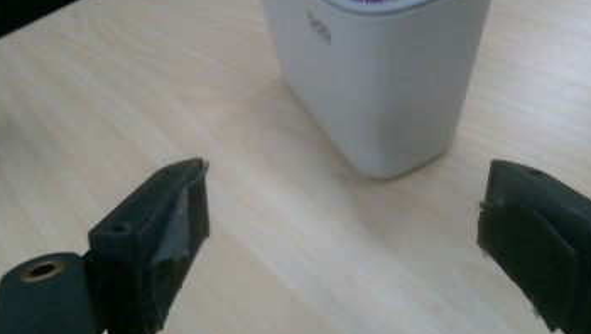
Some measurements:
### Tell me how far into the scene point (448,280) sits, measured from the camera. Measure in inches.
About 7.1 inches from the camera.

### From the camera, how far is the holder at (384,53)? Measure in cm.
14.9 centimetres, roughly.

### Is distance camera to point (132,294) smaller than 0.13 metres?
Yes

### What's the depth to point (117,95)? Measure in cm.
It's 32.1 centimetres away.

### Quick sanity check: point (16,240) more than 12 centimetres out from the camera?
Yes

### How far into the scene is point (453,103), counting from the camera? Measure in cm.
Depth: 19.0 centimetres.

